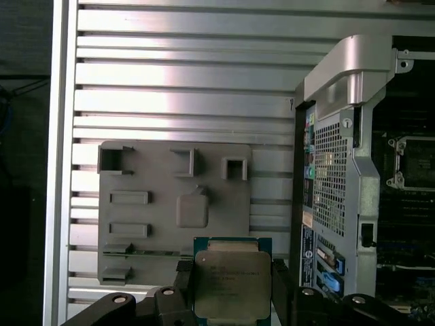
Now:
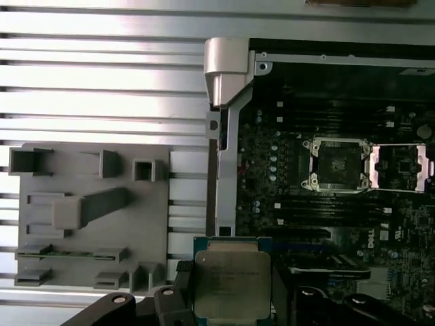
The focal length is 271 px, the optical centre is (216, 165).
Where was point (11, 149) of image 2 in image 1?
[99, 147]
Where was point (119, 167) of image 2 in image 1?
[202, 166]
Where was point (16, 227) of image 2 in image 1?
[96, 226]
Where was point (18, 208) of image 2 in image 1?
[97, 207]
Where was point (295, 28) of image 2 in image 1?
[375, 28]
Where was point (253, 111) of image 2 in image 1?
hidden
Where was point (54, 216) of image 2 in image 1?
[180, 215]
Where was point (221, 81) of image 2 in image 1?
[362, 78]
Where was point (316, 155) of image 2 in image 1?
[402, 153]
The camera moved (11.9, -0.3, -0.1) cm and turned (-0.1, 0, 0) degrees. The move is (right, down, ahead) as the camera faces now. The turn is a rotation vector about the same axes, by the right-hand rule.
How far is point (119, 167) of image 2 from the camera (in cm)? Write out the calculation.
In image 1: (202, 166)
Lens distortion: small
With the camera's turn undone = (202, 166) rotated by (0.1, 0, 0) degrees = (202, 166)
Disparity in x = 202 - 119 = 83 px
Pixels from centre = 202 - 216 = -14 px
Depth = (focal length * move right - pixels from centre * move ahead) / disparity = (271 * 11.9 - (-14) * (-0.1)) / 83 = (3224.9 - 1.4) / 83 = 3223.5 / 83 = 38.8 cm
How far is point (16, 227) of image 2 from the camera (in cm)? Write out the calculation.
In image 1: (96, 226)
Lens distortion: small
With the camera's turn undone = (96, 226) rotated by (0.1, 0, 0) degrees = (96, 226)
Disparity in x = 96 - 16 = 80 px
Pixels from centre = 96 - 216 = -120 px
Depth = (focal length * move right - pixels from centre * move ahead) / disparity = (271 * 11.9 - (-120) * (-0.1)) / 80 = (3224.9 - 12) / 80 = 3212.9 / 80 = 40.2 cm
